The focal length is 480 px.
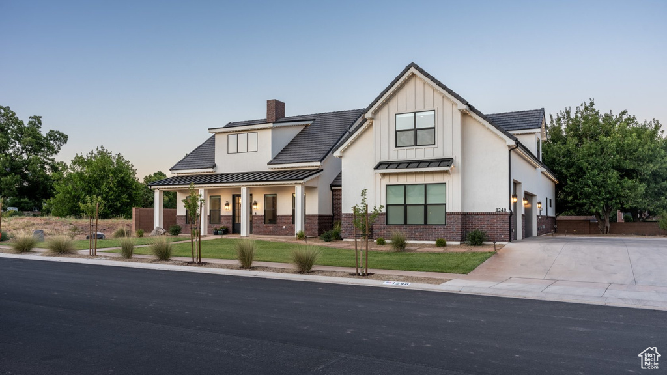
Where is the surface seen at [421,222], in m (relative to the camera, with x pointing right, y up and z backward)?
(4.17, -1.66, -22.91)

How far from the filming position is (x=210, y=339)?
714 centimetres

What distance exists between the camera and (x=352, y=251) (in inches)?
821

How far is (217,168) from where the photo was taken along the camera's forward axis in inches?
1291

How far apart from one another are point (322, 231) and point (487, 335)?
70.8ft

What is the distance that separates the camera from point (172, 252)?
21.5m

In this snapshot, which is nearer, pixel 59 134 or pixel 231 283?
pixel 231 283

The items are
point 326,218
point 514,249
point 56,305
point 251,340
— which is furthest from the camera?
point 326,218

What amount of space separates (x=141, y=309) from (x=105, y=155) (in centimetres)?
6484

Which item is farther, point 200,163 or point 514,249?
point 200,163

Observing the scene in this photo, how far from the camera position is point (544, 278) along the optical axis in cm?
1400

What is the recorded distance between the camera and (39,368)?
18.9 feet

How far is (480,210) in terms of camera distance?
22344 mm

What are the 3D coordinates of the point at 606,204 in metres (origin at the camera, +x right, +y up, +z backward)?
(20.94, -1.33, -37.00)

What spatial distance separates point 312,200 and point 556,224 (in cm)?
2221

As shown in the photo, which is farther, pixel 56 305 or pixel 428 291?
pixel 428 291

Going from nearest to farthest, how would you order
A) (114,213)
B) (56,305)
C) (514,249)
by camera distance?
(56,305), (514,249), (114,213)

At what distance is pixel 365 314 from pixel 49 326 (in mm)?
5430

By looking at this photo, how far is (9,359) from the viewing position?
6.14m

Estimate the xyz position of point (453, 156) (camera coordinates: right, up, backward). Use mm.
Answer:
(5514, 1427, -22219)

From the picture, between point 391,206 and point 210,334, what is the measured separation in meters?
16.9

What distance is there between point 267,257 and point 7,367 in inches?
543

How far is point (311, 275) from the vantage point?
1495cm
